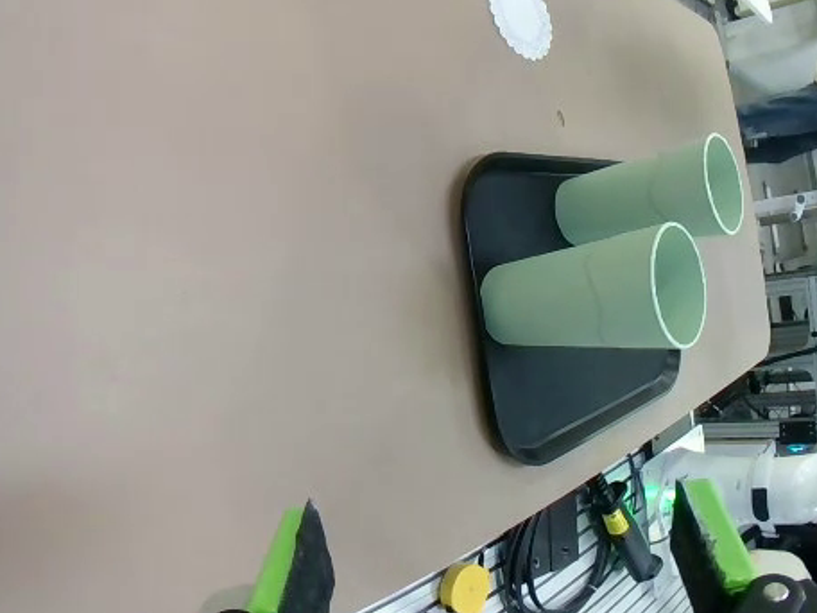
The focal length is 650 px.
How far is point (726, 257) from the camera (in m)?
0.937
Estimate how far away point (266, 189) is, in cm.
37.7
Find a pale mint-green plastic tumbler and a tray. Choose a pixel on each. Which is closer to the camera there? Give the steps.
Pale mint-green plastic tumbler: at (627, 289), depth ≈ 40.9 cm
Tray: at (549, 397), depth ≈ 56.6 cm
Comparison: 40.9 < 56.6
Closer to the camera: pale mint-green plastic tumbler
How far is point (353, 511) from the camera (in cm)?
39.6
